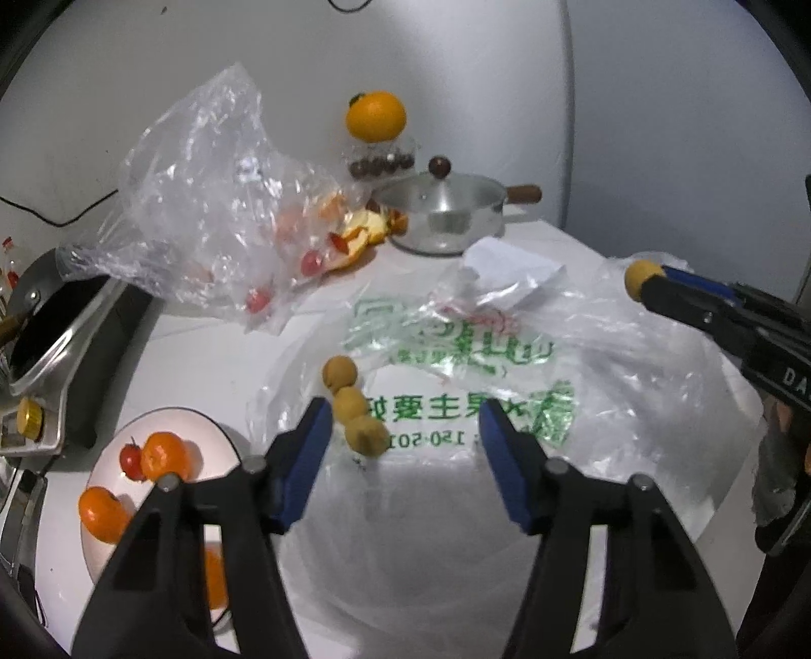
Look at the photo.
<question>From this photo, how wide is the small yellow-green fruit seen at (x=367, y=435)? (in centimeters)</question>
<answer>The small yellow-green fruit seen at (x=367, y=435): about 2.6 centimeters.</answer>
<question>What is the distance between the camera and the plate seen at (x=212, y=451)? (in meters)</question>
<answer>0.171 meters, roughly.</answer>
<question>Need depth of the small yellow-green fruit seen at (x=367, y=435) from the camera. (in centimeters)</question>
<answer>About 17.7 centimeters from the camera.</answer>
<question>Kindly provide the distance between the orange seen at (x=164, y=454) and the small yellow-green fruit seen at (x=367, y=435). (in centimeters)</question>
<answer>14.0 centimeters</answer>
